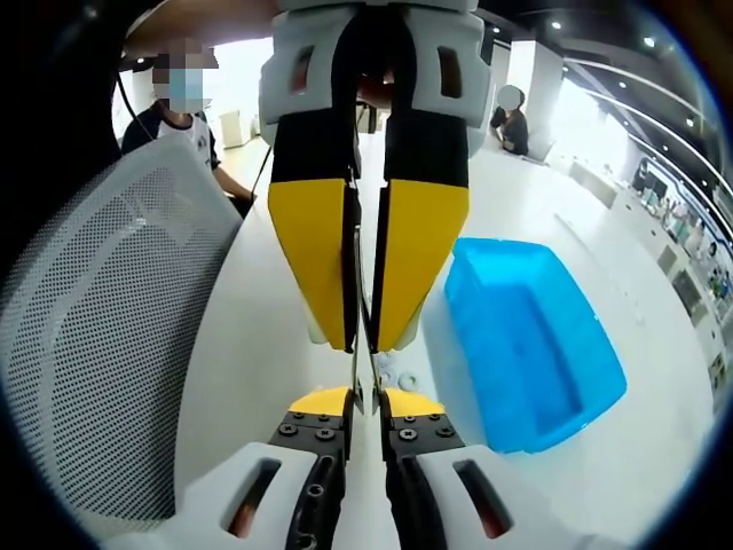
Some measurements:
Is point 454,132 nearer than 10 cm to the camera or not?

Yep.

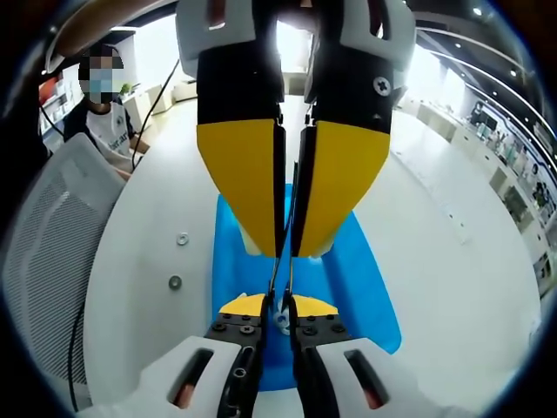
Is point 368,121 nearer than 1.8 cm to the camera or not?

Nope.

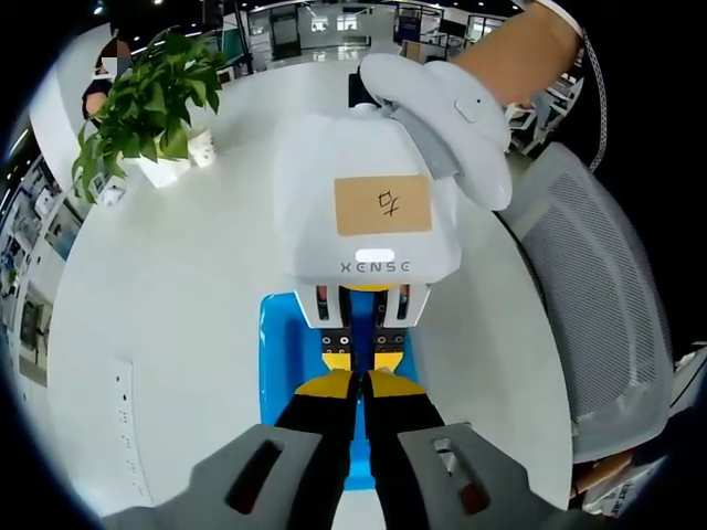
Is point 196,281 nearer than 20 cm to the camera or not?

Nope.

